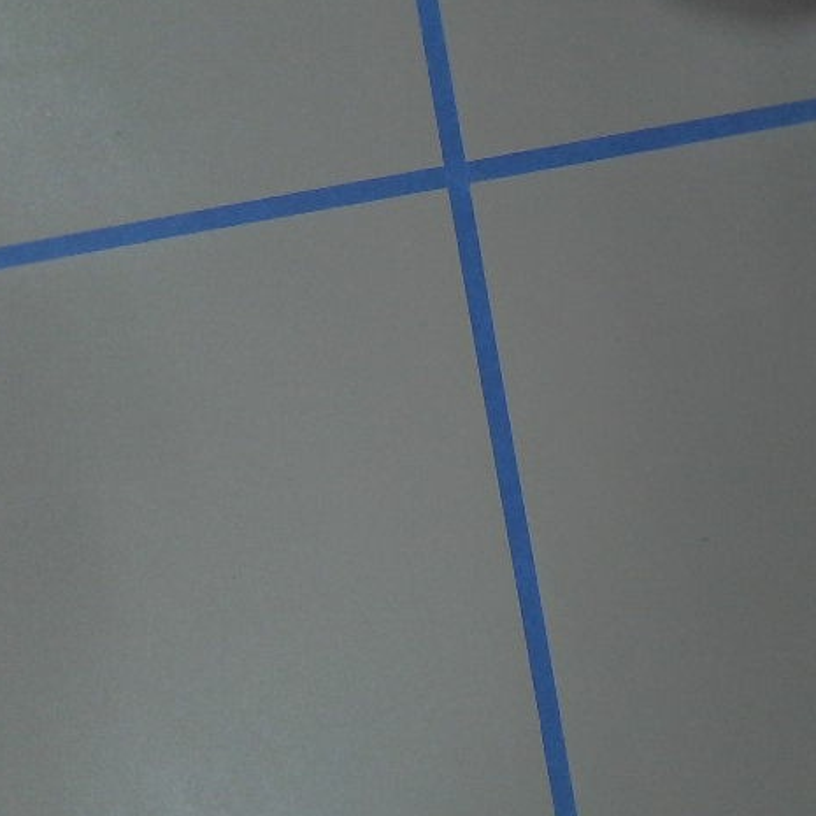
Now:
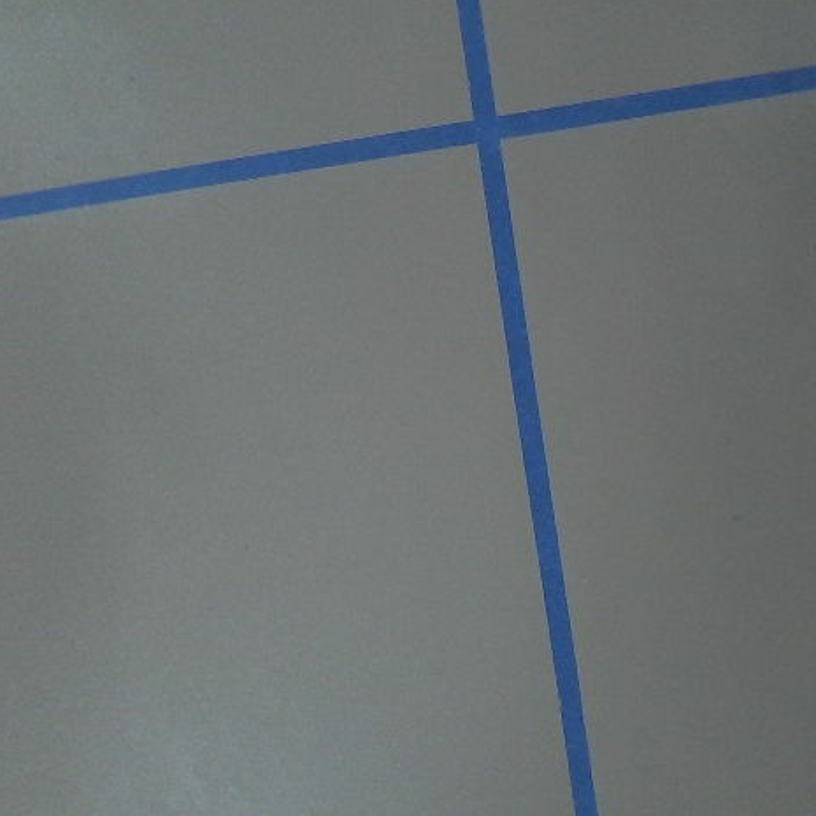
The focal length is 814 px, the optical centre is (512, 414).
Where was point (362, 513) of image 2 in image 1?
[345, 541]
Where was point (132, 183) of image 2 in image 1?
[120, 232]
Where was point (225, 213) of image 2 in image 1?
[209, 258]
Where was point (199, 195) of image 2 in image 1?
[184, 242]
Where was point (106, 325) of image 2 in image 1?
[97, 367]
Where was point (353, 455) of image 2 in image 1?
[336, 486]
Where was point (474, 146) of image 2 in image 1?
[445, 190]
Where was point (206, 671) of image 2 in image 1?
[197, 698]
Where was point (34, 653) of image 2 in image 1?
[30, 685]
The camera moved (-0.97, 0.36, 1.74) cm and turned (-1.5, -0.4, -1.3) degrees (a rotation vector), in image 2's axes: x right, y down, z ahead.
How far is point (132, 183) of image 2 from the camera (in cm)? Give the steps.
Match in image 1: (120, 232)
Lens distortion: small
Corrected for the turn = (120, 232) rotated by (1.5, 0.4, 1.3) degrees = (129, 201)
Parallax in y = 201 - 183 = 18 px
Pixels from centre = 201 - 414 = -213 px
Depth = (focal length * move down - pixels from centre * move ahead) / parallax = (814 * 0.36 - (-213) * 1.74) / 18 = (293.04 - (-370.62)) / 18 = 663.66 / 18 = 36.9 cm
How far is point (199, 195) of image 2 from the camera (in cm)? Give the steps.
Match in image 1: (184, 242)
Lens distortion: small
Corrected for the turn = (184, 242) rotated by (1.5, 0.4, 1.3) degrees = (193, 213)
Parallax in y = 213 - 195 = 18 px
Pixels from centre = 213 - 414 = -201 px
Depth = (focal length * move down - pixels from centre * move ahead) / parallax = (814 * 0.36 - (-201) * 1.74) / 18 = (293.04 - (-349.74)) / 18 = 642.78 / 18 = 35.7 cm
